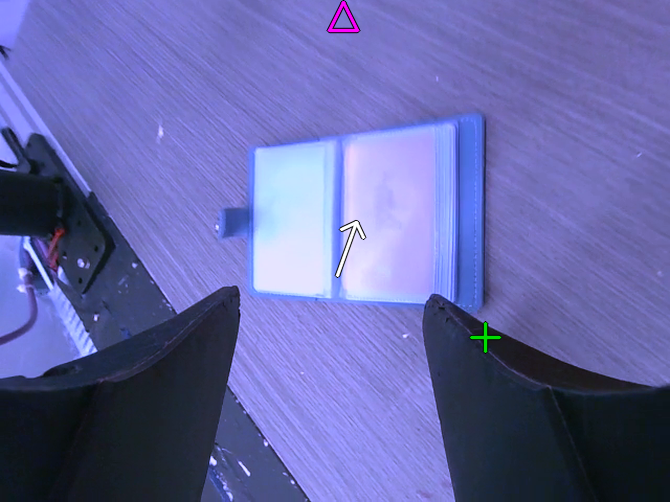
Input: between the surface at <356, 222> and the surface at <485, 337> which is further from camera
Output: The surface at <356, 222>.
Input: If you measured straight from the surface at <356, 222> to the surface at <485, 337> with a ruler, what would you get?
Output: Approx. 0.148m.
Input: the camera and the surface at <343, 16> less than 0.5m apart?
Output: Yep.
